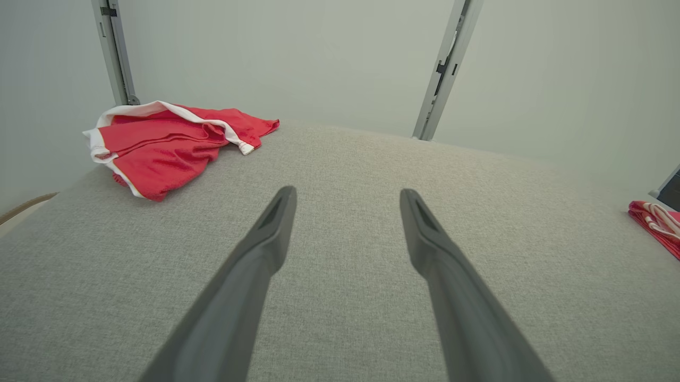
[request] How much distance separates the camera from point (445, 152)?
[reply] 503 mm
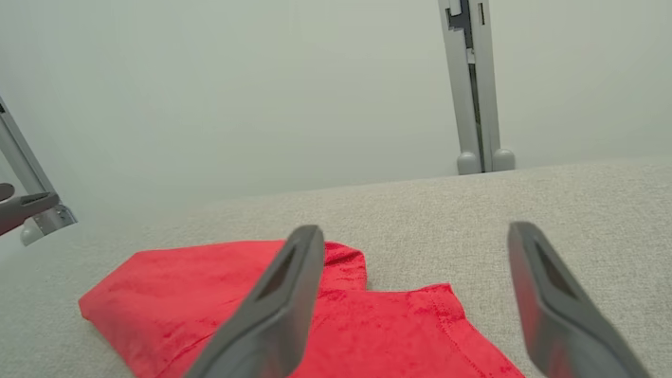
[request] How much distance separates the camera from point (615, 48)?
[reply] 716 mm
